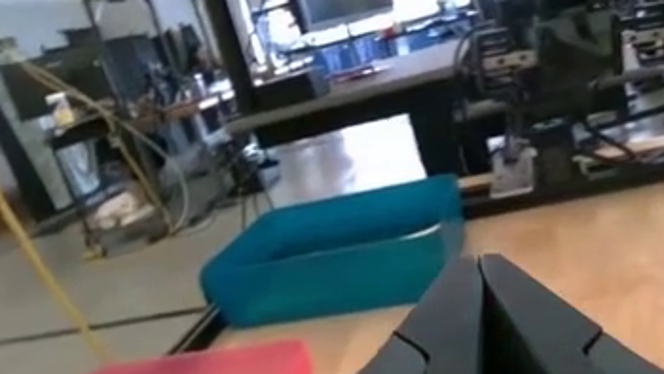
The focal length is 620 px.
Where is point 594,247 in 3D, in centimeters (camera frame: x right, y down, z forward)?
(25.0, 5.8, 55.8)

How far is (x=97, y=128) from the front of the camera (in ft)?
15.373

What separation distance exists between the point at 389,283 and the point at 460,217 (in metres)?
0.149

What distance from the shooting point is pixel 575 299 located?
486mm

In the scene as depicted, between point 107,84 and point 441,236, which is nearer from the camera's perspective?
point 441,236

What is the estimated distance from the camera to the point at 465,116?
104.2 cm

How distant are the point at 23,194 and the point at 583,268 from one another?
5.770 m

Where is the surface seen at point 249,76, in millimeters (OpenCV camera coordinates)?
(-153, -211, 1199)

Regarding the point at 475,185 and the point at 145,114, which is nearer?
the point at 475,185

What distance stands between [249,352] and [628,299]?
291mm

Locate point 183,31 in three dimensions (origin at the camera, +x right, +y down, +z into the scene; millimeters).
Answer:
(-1209, -1289, 5238)

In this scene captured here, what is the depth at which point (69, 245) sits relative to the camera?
5266 mm

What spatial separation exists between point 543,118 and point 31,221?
5.666 metres

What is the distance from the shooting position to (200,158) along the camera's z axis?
5014 mm

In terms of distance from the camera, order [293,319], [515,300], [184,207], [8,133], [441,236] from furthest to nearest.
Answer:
[8,133] > [184,207] > [293,319] > [441,236] > [515,300]

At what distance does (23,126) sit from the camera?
5.225 meters

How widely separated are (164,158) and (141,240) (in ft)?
2.024

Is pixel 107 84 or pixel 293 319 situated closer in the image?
pixel 293 319

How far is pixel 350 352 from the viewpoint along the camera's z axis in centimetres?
52.9

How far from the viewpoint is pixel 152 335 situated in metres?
2.979

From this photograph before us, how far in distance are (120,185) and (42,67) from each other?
3.348 ft

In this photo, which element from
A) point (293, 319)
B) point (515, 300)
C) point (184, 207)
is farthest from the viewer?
point (184, 207)

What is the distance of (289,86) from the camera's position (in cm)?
117.4
